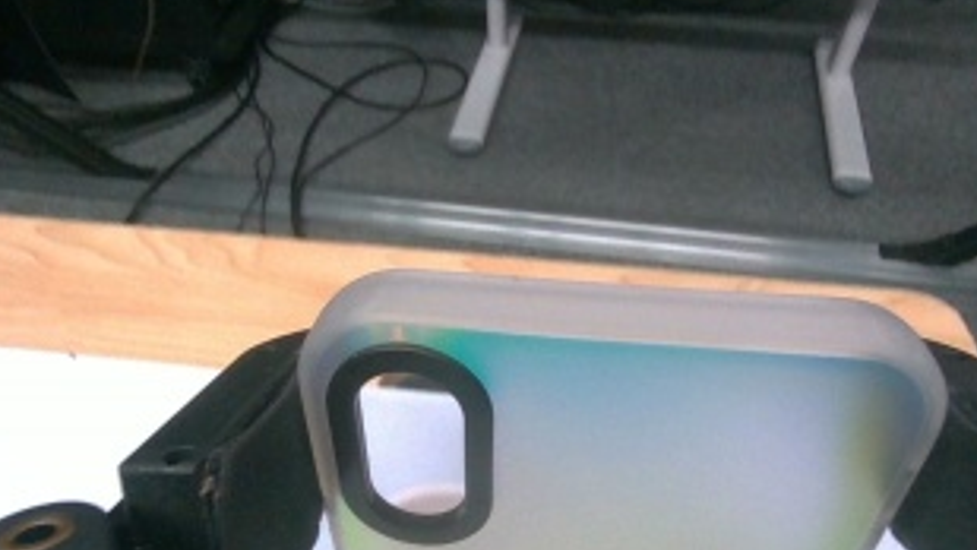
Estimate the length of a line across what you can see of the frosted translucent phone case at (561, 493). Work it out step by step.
True size ≈ 6.5 cm
Opposite edges: (327, 493), (902, 493)
Apparent size = 902 - 327 = 575 px
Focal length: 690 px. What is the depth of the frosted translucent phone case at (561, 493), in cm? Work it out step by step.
Depth = focal length × true size / apparent size = 690 × 6.5 / 575 = 7.8 cm
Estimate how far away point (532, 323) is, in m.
0.069
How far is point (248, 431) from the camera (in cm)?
7.0
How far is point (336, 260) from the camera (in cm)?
35.5
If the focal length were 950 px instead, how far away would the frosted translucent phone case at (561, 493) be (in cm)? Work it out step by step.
Depth = focal length × true size / apparent size = 950 × 6.5 / 575 = 10.7 cm
